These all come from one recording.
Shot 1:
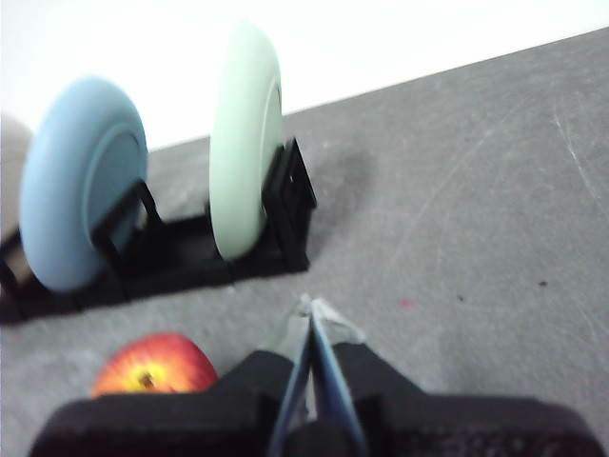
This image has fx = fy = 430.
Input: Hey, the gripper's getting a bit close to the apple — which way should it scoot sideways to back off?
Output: right
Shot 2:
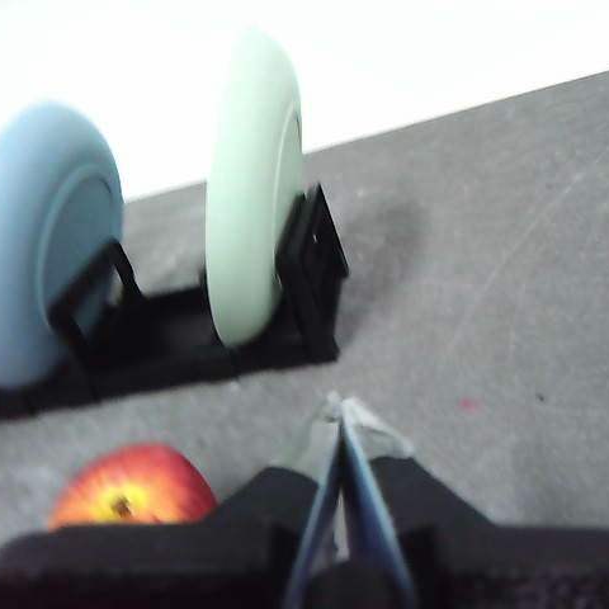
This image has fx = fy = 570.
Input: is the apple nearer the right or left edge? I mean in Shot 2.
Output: left
